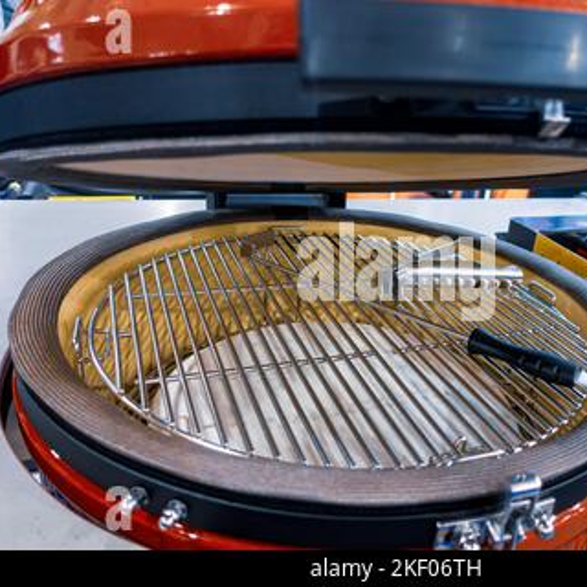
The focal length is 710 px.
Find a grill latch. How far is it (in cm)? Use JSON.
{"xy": [503, 521], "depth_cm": 47.7}
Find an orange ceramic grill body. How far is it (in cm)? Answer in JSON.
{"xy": [200, 540], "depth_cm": 47.6}
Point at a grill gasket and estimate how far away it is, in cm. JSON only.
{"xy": [312, 479], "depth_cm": 48.0}
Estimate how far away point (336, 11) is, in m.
0.346
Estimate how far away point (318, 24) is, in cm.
34.7
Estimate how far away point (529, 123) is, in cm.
42.5
